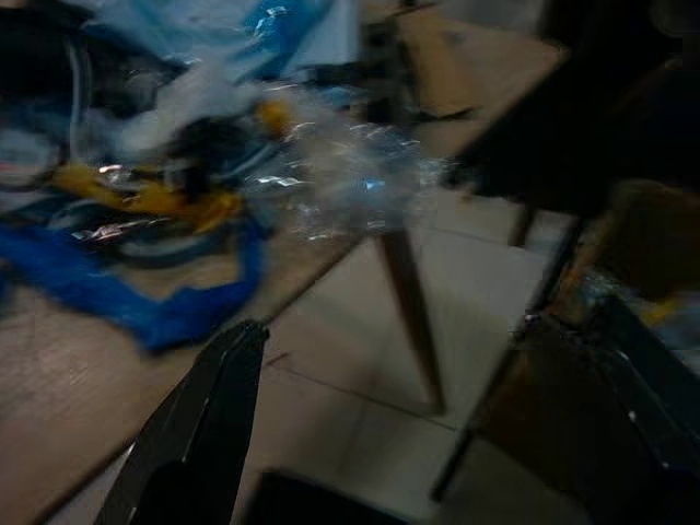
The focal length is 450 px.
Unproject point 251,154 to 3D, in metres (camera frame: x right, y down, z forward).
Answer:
(-0.060, -0.062, 0.260)

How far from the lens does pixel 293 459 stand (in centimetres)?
86.0

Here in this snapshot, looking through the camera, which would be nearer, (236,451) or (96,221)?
(236,451)

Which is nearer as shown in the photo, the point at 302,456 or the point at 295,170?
the point at 295,170

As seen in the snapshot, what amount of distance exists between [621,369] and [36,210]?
0.286 meters

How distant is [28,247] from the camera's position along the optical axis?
0.233m

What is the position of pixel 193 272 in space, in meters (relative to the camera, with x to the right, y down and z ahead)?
(-0.085, 0.006, 0.236)

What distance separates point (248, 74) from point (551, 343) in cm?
29.3

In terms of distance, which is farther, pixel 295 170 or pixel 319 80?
pixel 319 80

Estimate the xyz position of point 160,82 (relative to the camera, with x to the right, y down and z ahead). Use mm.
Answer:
(-132, -122, 303)

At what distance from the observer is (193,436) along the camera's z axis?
0.068 metres

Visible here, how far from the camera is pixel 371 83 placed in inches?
13.17

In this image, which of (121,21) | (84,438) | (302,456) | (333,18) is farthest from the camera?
(302,456)

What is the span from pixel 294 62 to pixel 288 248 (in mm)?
182

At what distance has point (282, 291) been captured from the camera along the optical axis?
22.7cm

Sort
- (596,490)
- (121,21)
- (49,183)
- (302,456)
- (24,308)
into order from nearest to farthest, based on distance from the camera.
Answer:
(596,490)
(24,308)
(49,183)
(121,21)
(302,456)

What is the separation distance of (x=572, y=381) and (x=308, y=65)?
326 mm

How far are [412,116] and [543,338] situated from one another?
0.236 metres

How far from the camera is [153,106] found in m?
0.293

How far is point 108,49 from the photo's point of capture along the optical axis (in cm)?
30.9

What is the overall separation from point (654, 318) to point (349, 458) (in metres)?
0.581

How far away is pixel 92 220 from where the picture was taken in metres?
0.245

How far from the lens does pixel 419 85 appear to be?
1.099 ft
